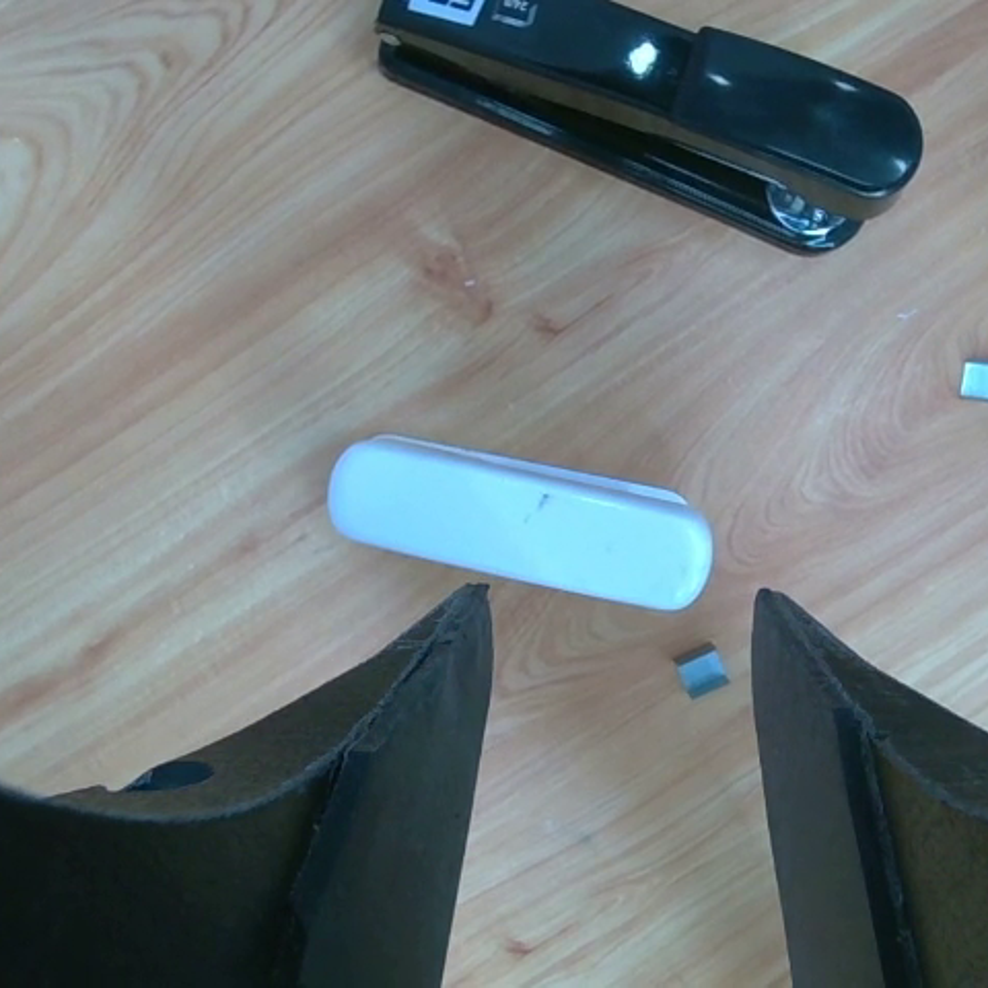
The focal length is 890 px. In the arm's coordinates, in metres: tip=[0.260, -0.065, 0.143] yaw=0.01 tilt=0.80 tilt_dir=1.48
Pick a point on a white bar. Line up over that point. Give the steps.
White bar: at (565, 530)
Where the gripper would land: (584, 537)
Offset right in the image ≈ -0.005 m
Offset up in the image ≈ 0.002 m
Image right, in the arm's axes = (cos(yaw), sin(yaw)) = (cos(0.01), sin(0.01)) = (1.000, 0.010)
Image up, in the arm's axes = (-sin(yaw), cos(yaw)) = (-0.010, 1.000)
Move = offset right * image right + offset up * image up = -0.005 * (1.000, 0.010) + 0.002 * (-0.010, 1.000) = (-0.005, 0.002) m
Goal = tip + move = (0.260, -0.065) + (-0.005, 0.002) = (0.255, -0.063) m
Distance to move = sqrt((-0.005)^2 + 0.002^2) = 0.005 m
Lined up before moving (within 0.02 m)? 0.005 < 0.02, so yes
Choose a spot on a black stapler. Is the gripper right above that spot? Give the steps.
Black stapler: at (704, 114)
Where the gripper would land: (584, 537)
Offset right in the image ≈ 0.028 m
Offset up in the image ≈ 0.107 m
Image right, in the arm's axes = (cos(yaw), sin(yaw)) = (cos(0.01), sin(0.01)) = (1.000, 0.010)
Image up, in the arm's axes = (-sin(yaw), cos(yaw)) = (-0.010, 1.000)
Move = offset right * image right + offset up * image up = 0.028 * (1.000, 0.010) + 0.107 * (-0.010, 1.000) = (0.027, 0.107) m
Goal = tip + move = (0.260, -0.065) + (0.027, 0.107) = (0.287, 0.042) m
Distance to move = sqrt(0.027^2 + 0.107^2) = 0.110 m
Lined up (within 0.02 m)? 0.110 >= 0.02, so no
